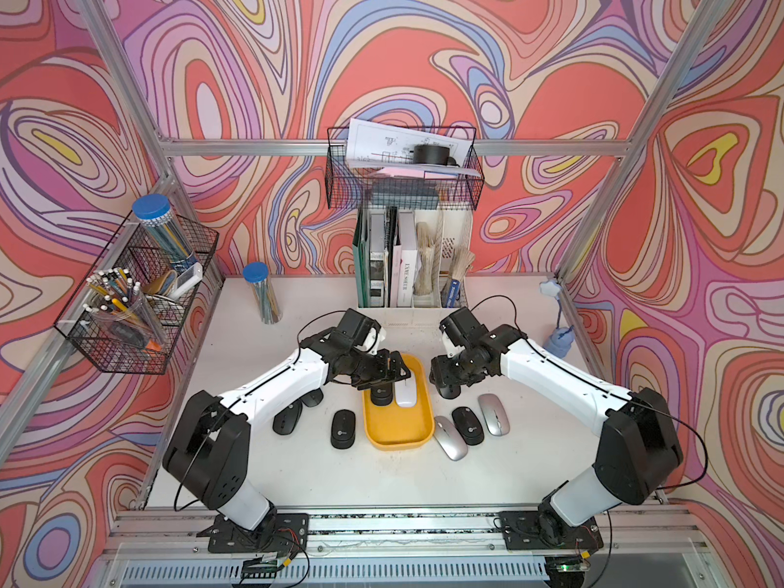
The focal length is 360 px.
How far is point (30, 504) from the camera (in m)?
0.58
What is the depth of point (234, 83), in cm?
81.8
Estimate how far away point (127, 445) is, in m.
0.82
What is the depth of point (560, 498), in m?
0.63
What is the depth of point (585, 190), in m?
1.02
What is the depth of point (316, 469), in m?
0.84
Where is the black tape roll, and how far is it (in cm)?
(423, 155), 84.0 cm
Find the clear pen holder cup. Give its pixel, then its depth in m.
(116, 299), 0.581 m
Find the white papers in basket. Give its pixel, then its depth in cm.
(368, 142), 86.9 cm
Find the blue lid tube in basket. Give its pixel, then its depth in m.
(154, 212), 0.706 m
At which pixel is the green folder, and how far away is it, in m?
(361, 247), 0.883 m
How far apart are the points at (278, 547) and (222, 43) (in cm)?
105.7
